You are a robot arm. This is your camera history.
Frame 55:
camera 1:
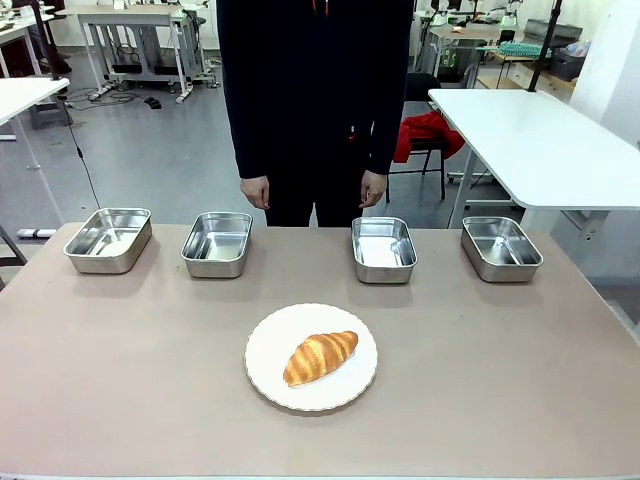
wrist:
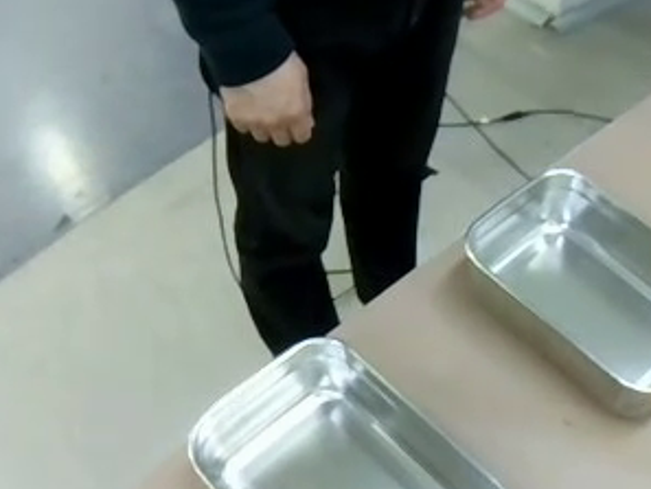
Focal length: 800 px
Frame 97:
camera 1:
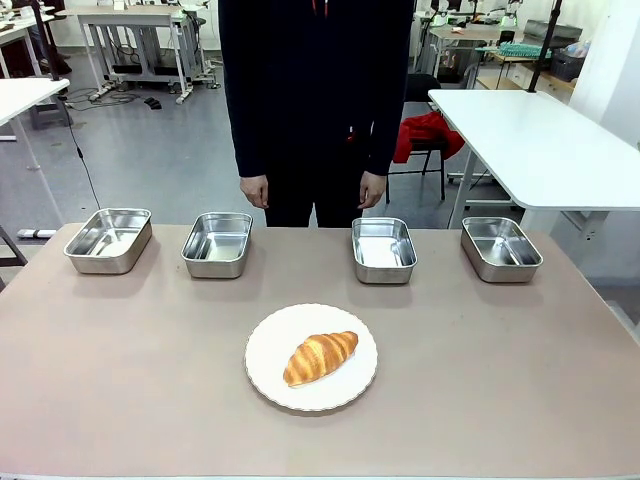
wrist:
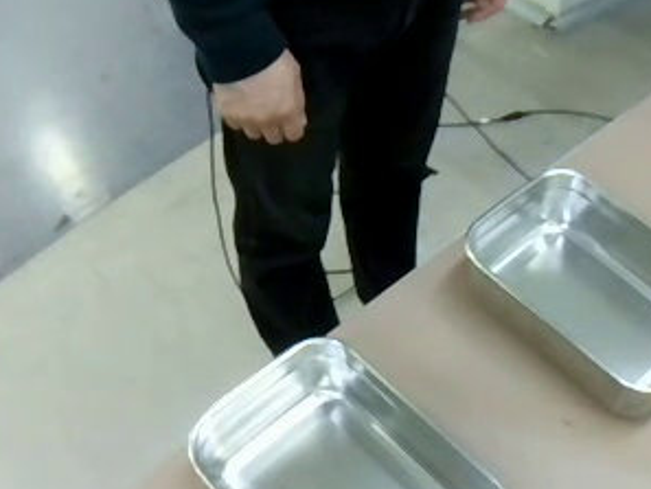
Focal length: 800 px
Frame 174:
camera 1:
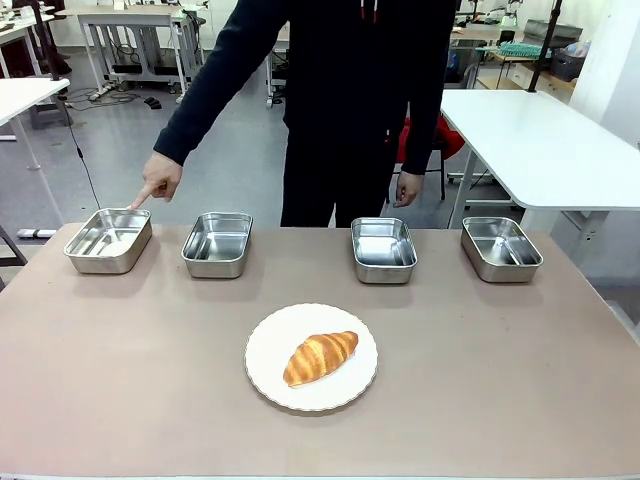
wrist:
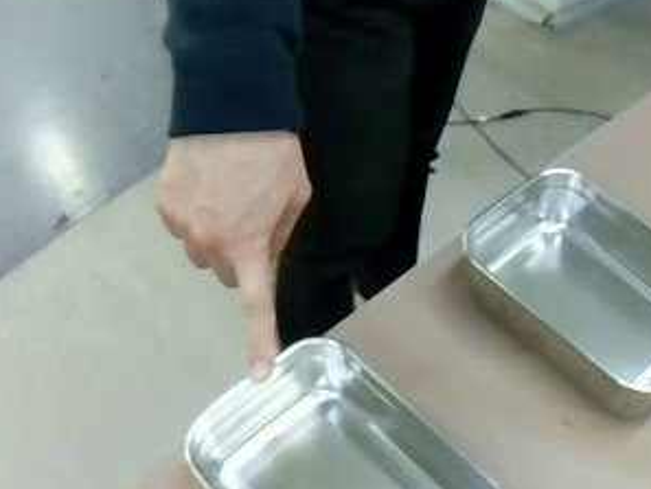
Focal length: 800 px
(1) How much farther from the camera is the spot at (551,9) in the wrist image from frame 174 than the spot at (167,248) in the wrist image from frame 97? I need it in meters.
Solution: 0.37 m
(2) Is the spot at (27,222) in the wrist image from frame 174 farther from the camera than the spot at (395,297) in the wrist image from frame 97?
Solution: yes
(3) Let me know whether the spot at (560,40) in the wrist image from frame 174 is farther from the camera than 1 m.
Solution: yes
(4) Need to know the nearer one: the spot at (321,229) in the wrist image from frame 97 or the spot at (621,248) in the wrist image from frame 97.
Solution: the spot at (621,248) in the wrist image from frame 97
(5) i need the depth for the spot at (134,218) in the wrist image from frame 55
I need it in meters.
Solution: about 1.90 m
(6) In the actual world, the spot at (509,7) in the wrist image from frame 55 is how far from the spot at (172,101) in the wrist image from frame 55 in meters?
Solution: about 1.03 m
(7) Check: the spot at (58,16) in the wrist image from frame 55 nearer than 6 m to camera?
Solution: yes
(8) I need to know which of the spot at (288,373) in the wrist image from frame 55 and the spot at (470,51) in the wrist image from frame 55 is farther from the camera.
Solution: the spot at (470,51) in the wrist image from frame 55
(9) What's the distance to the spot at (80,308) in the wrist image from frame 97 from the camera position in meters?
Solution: about 1.74 m
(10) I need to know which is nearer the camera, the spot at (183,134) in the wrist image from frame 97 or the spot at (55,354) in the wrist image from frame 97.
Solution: the spot at (55,354) in the wrist image from frame 97
